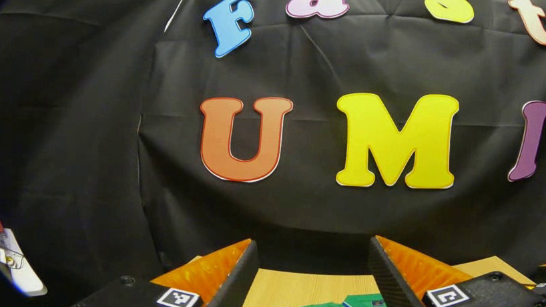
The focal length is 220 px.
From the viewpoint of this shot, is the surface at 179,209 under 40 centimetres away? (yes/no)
no
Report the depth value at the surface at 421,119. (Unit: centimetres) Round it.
Somewhere near 42 centimetres.
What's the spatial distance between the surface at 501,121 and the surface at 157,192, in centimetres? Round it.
They're about 115 centimetres apart.
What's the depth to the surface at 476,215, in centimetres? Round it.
About 38 centimetres from the camera.
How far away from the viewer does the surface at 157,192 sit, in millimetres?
About 692 millimetres.
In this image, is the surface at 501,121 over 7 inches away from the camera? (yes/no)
yes
